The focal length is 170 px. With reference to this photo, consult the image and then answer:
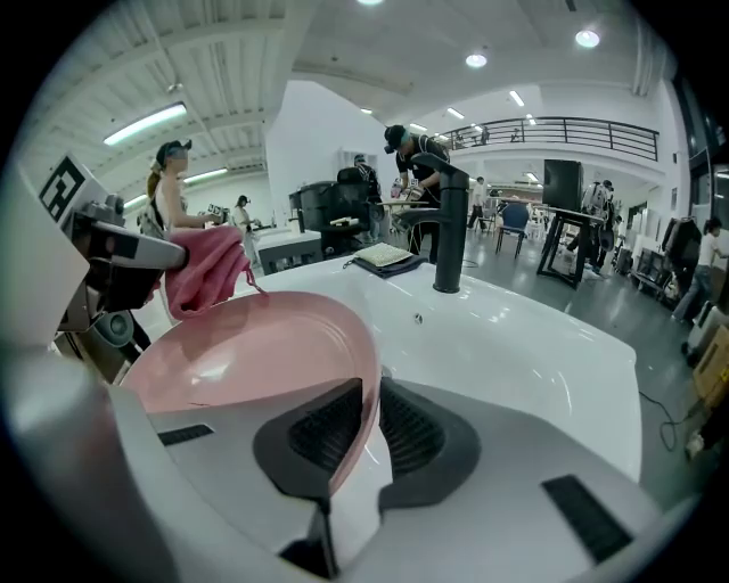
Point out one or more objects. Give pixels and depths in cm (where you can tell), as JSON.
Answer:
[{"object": "dark tray", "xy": [401, 267], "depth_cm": 35.7}, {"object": "cloth", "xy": [204, 271]}, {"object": "black faucet", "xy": [451, 228], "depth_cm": 22.2}]

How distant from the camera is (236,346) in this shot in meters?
0.17

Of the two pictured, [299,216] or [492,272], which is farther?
[492,272]

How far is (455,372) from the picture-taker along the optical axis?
0.505ft

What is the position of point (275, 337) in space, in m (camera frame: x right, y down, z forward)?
(-0.107, 0.049, 0.182)

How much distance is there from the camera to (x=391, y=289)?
12.18 inches

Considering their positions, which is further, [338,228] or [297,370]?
[338,228]

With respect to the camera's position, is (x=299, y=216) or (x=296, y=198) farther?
(x=296, y=198)

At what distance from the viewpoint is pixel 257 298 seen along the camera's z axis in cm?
19.7

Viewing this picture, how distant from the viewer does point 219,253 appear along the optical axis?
5.72 inches

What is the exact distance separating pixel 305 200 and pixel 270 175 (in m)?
0.79

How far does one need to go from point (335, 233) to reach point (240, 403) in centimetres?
211.9

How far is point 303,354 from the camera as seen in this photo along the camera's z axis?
0.540 feet

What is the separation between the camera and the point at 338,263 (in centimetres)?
44.4

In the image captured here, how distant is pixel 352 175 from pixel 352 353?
2410mm

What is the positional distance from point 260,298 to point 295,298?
1.90 inches

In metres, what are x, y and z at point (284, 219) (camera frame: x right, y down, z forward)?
(-1.322, -1.201, 2.440)

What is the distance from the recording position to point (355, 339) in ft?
0.50
